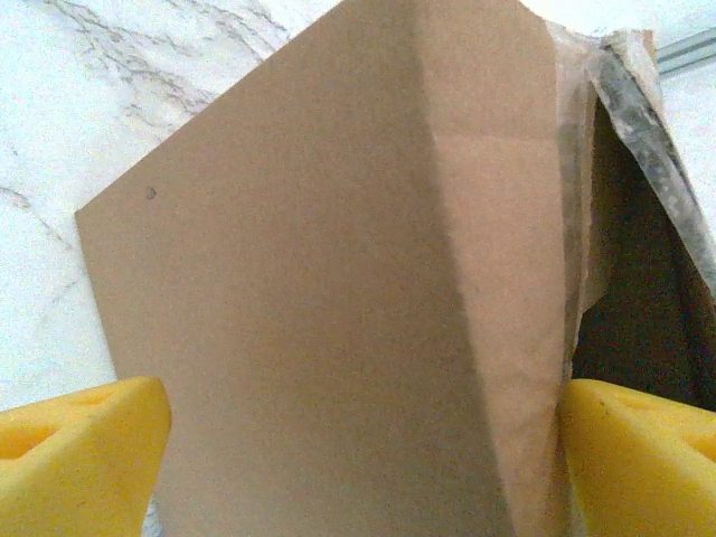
### What's the distance between the point at (410, 222) and the point at (256, 39)? Give it in cm.
About 20.2 centimetres.

### Need the farther of the point at (304, 275) and the point at (103, 245) from the camera.
That would be the point at (103, 245).

### Give the 3D distance separating the point at (103, 245) and the point at (401, 213). Give it in cm.
Straight line: 12.0 centimetres.

### Depth reading at the point at (410, 222)? Give it in cm.
About 7.8 centimetres from the camera.

### Which sits in front relative to the camera, the point at (355, 305) or the point at (59, 168)?
The point at (355, 305), it seems.

### Work out how far the point at (401, 213) is from the camera's viewpoint. Give it in cm.
I'd say 7.9 centimetres.

### Along the viewing direction, how far away is the point at (256, 39)? Give it in cm.
Its depth is about 23.3 centimetres.

